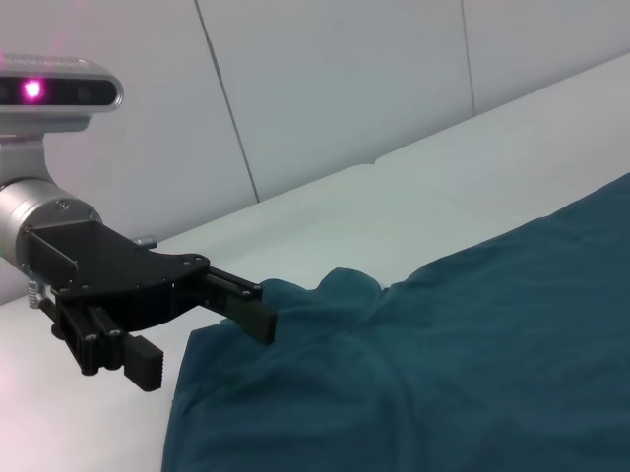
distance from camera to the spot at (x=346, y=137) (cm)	91.3
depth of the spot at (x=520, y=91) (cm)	100.3
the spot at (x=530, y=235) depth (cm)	58.7
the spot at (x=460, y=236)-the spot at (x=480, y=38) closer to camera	spot at (x=460, y=236)
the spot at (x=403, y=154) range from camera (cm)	89.4
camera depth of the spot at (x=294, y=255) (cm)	69.4
